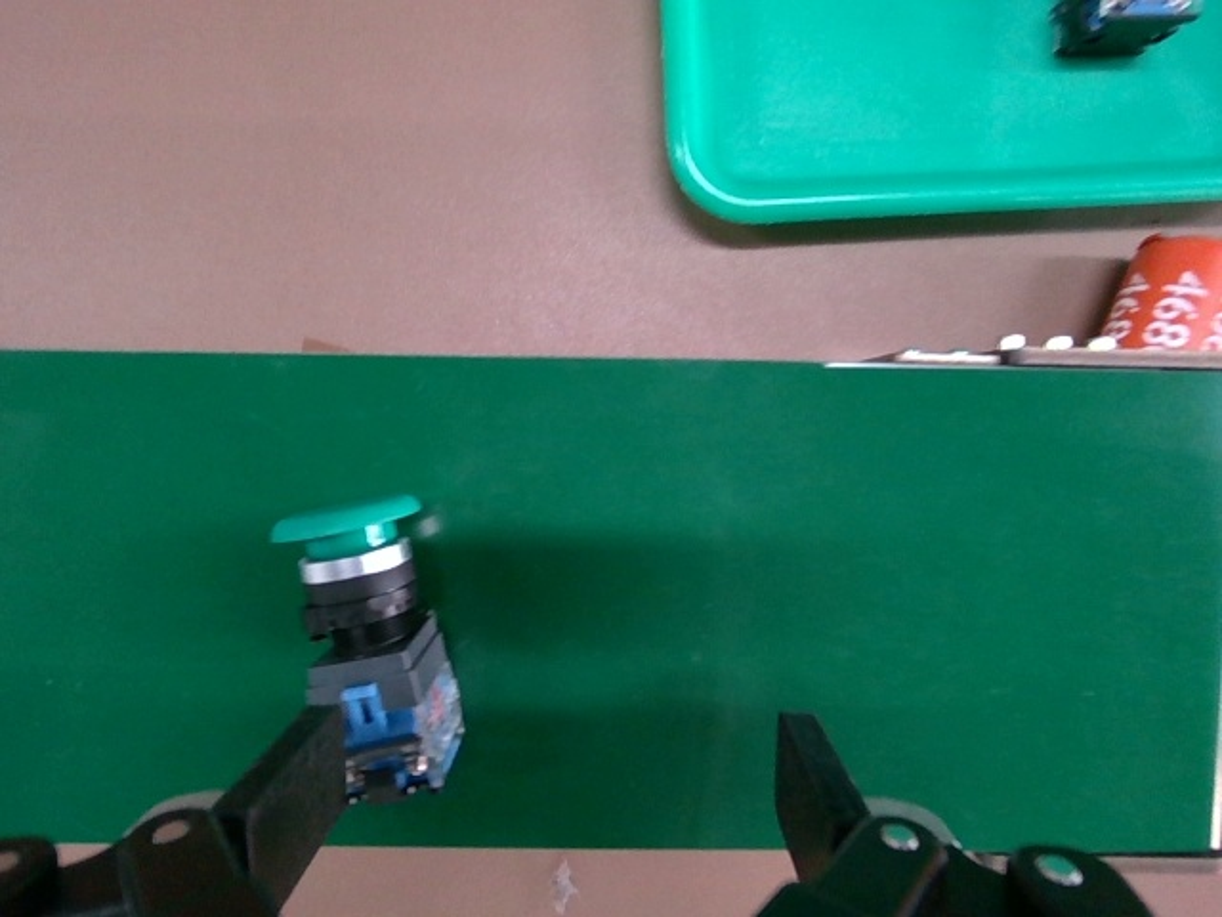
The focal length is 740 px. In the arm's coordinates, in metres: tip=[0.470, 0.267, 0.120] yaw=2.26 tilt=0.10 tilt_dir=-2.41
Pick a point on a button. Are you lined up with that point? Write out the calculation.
Button: at (371, 642)
Going straight down, the gripper lands at: (578, 659)
Error right in the picture ≈ -0.052 m
Error up in the picture ≈ 0.013 m
Picture right, in the arm's axes = (cos(yaw), sin(yaw)) = (cos(2.26), sin(2.26)) = (-0.636, 0.772)
Picture up, in the arm's axes = (-sin(yaw), cos(yaw)) = (-0.772, -0.636)
Move = error right × picture right + error up × picture up = -0.052 × (-0.636, 0.772) + 0.013 × (-0.772, -0.636) = (0.023, -0.048) m
Goal = tip + move = (0.470, 0.267) + (0.023, -0.048) = (0.493, 0.219) m
Length of the move = √(0.023² + (-0.048)²) = 0.053 m
Lined up (within 0.02 m)? 0.053 ≥ 0.02, so no
